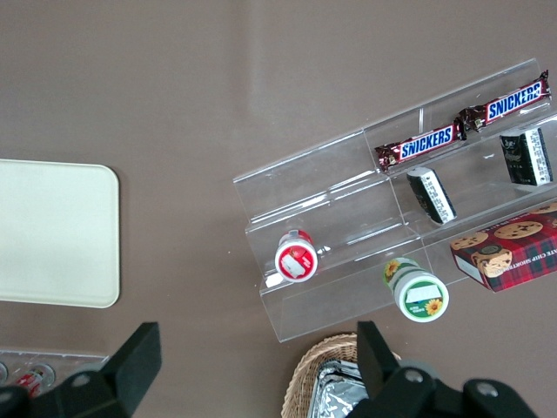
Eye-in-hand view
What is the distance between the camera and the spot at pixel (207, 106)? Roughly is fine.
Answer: Around 566 millimetres.
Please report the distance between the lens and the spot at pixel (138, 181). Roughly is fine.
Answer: Around 591 millimetres.
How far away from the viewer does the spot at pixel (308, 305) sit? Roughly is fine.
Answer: Around 530 millimetres.
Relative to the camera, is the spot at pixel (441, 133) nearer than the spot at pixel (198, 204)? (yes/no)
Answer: Yes.
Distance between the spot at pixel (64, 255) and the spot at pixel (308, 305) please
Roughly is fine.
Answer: Around 440 millimetres.
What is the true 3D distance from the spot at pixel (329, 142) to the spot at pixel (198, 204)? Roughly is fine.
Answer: Around 243 millimetres.
